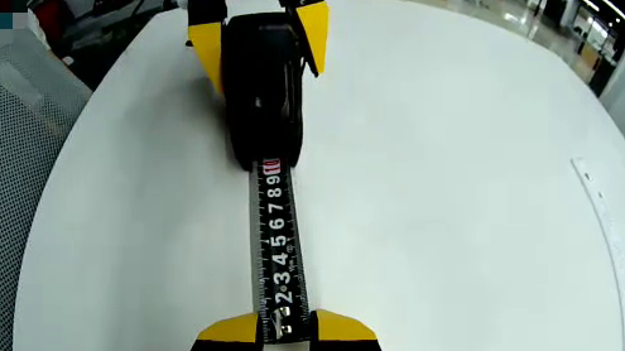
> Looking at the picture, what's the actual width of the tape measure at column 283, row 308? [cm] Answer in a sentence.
The real-world width of the tape measure at column 283, row 308 is close to 2 centimeters.
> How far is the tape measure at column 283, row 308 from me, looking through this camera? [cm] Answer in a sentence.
The camera sees the tape measure at column 283, row 308 at a depth of 11 centimeters.
